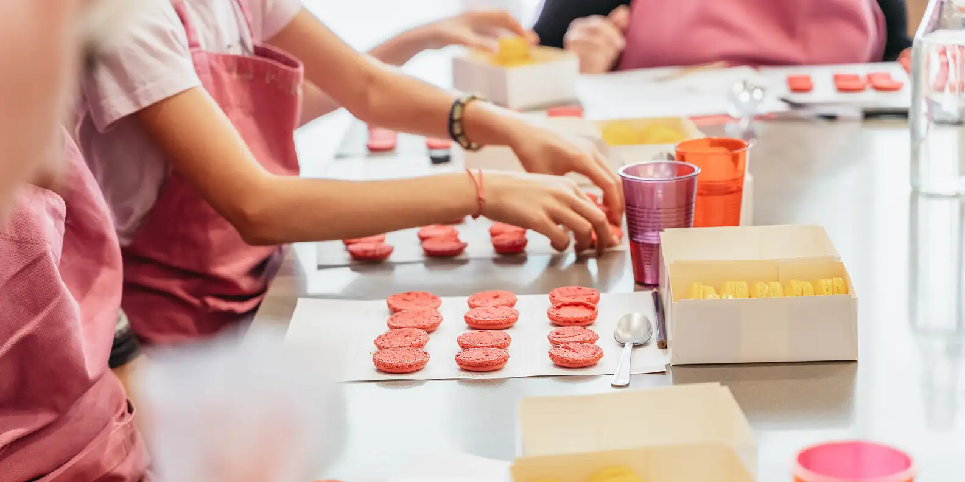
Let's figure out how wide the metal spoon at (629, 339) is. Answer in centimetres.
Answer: 3.4 cm
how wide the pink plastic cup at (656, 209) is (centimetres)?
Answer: 7.1 cm
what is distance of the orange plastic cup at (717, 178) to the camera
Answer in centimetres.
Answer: 154.6 cm
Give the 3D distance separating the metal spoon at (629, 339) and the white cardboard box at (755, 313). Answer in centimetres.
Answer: 12.8 cm
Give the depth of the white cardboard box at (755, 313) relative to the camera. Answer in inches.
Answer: 50.7 in
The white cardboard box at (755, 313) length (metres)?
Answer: 0.179 m
